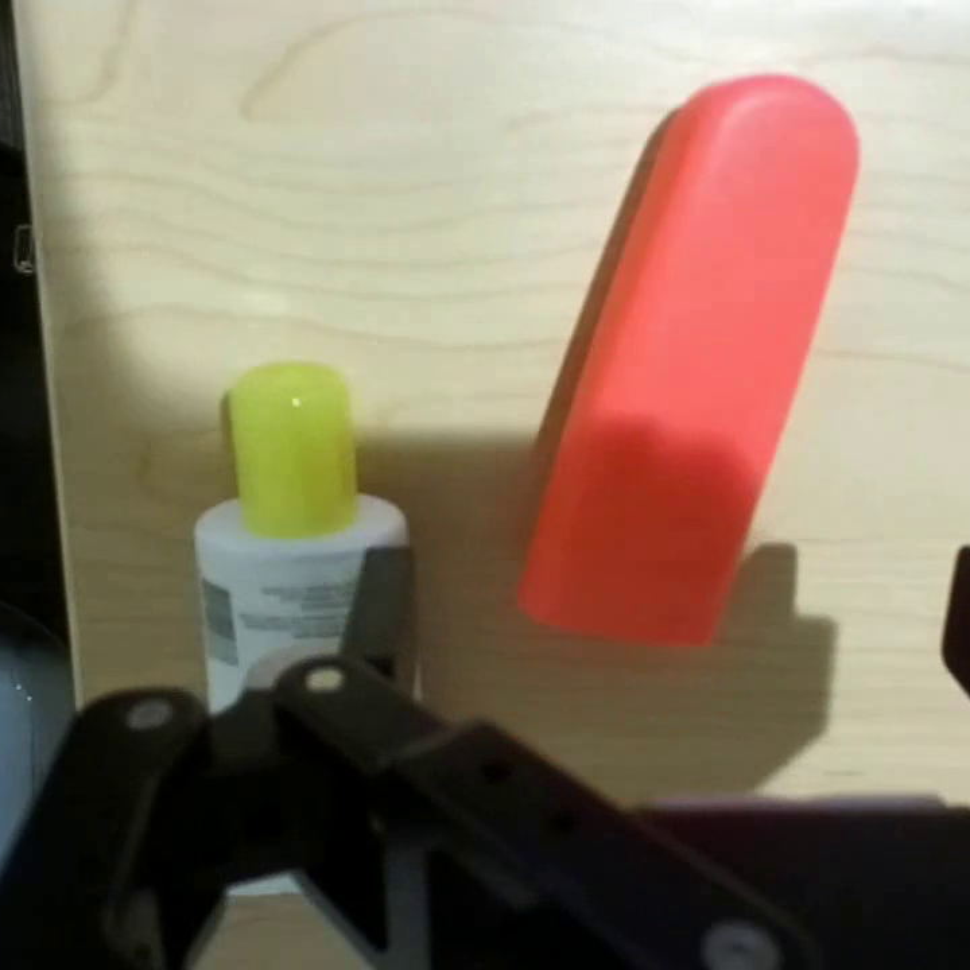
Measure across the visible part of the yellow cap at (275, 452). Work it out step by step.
Physical size ≈ 2.2 cm
Opposite edges: (232, 457), (354, 444)
Apparent size = √((354 − 232)² + (457 − 444)²) = 123 px
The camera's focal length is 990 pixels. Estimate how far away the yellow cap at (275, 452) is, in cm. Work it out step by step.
Depth = focal length × physical size ÷ apparent size = 990 × 2.2 ÷ 123 = 17.7 cm
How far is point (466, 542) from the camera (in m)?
0.21
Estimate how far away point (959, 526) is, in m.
0.21
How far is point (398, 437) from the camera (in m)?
0.20
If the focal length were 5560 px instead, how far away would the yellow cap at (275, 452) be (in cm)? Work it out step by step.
Depth = focal length × physical size ÷ apparent size = 5560 × 2.2 ÷ 123 = 99.4 cm
